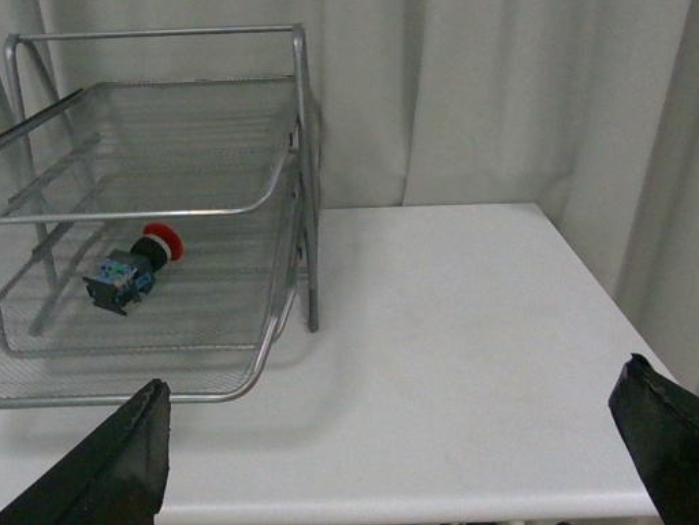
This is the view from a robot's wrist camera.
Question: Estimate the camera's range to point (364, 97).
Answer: 26 inches.

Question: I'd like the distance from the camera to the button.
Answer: 16 inches.

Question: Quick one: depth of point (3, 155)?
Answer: 19 inches.

